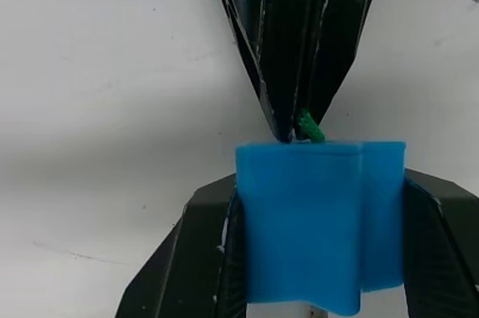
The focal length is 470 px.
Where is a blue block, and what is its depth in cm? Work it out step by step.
Pixel: (320, 202)
Edge pixels: (320, 144), (320, 306)
Size in the image = 306 - 144 = 162 px
True size ~ 2.8 cm
Distance = focal length * true size / size in the image = 470 * 2.8 / 162 = 8.1 cm
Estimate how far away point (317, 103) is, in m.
0.087
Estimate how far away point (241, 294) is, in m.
0.078
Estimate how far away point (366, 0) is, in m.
0.081
